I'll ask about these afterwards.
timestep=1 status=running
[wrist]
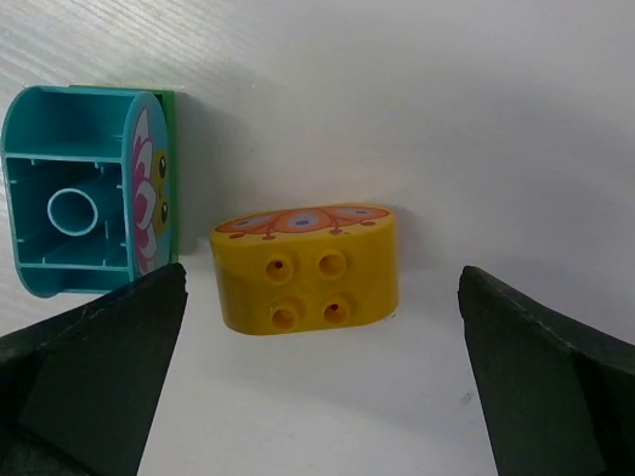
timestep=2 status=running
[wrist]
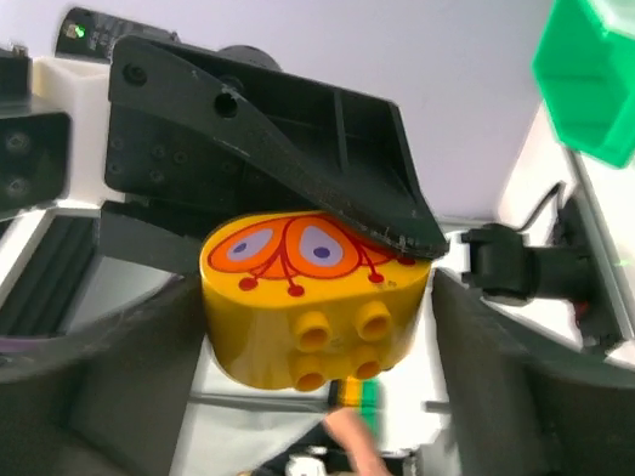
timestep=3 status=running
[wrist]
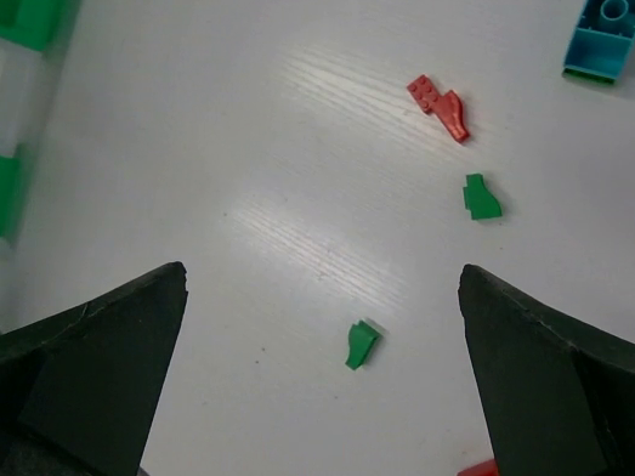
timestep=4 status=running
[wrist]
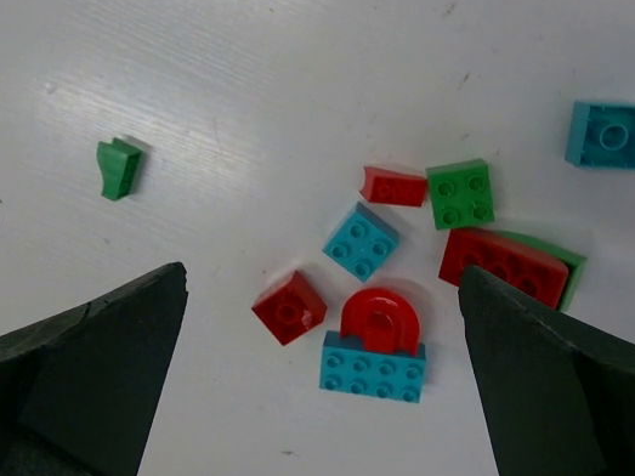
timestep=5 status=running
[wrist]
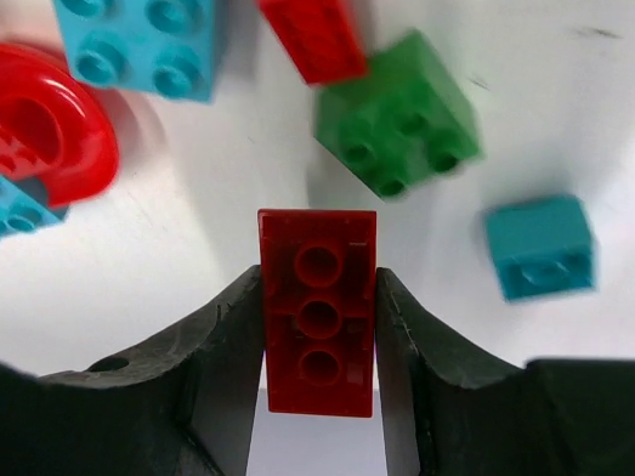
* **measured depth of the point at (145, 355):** 81 mm
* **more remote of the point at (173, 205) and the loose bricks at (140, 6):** The point at (173, 205)
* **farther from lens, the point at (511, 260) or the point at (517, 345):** The point at (517, 345)
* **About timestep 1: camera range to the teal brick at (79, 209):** 134 mm
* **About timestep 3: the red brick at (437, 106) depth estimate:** 331 mm
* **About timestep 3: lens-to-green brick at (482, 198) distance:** 320 mm
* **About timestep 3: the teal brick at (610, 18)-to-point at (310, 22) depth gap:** 136 mm
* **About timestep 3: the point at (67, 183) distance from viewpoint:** 527 mm
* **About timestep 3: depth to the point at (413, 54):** 348 mm
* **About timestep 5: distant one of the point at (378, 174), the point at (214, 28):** The point at (378, 174)
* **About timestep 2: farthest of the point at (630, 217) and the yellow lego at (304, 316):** The point at (630, 217)
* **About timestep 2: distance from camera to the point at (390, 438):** 2093 mm
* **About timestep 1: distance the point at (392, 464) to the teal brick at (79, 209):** 172 mm
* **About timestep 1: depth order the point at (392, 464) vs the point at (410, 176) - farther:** The point at (392, 464)
